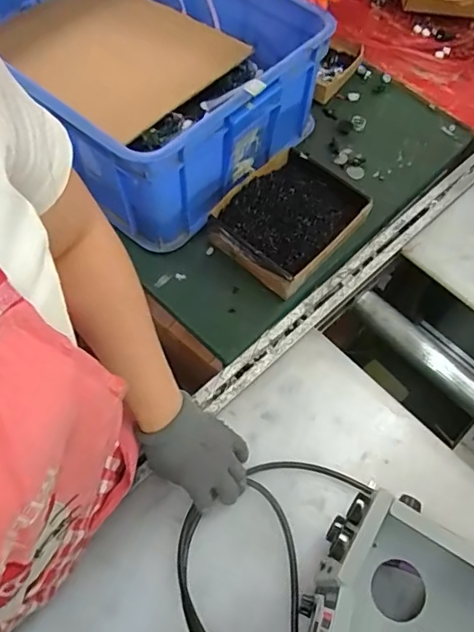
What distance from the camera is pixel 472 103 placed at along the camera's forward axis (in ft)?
3.068

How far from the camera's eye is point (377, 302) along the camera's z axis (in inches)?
30.31

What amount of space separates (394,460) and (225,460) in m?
0.230

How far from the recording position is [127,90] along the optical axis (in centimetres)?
105.6

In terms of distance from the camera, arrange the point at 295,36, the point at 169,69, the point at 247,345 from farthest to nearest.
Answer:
the point at 169,69 → the point at 295,36 → the point at 247,345

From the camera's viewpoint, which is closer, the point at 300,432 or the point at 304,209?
the point at 300,432

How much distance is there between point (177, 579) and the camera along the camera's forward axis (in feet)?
1.963

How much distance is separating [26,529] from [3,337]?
12.1cm

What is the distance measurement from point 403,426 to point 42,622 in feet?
1.557

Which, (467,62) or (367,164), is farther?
(467,62)

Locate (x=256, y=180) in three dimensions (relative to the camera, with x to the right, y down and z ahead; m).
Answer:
(0.032, -0.212, 0.791)

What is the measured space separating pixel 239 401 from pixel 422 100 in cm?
68.6

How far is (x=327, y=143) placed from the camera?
88.9 centimetres

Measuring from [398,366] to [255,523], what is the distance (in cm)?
67.3

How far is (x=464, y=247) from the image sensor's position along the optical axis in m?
0.793

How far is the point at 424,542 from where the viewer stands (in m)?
0.520

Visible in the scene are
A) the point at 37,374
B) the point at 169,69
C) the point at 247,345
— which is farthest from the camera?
the point at 169,69

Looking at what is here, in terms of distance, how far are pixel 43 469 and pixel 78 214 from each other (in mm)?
219

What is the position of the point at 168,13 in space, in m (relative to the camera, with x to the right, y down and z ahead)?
(-0.121, -0.545, 0.923)

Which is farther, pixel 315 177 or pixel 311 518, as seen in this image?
pixel 315 177

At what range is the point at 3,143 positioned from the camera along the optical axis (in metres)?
0.243

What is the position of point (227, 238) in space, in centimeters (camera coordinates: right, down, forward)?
(-1.2, -11.1, 73.6)

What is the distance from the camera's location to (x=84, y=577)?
1.953 ft
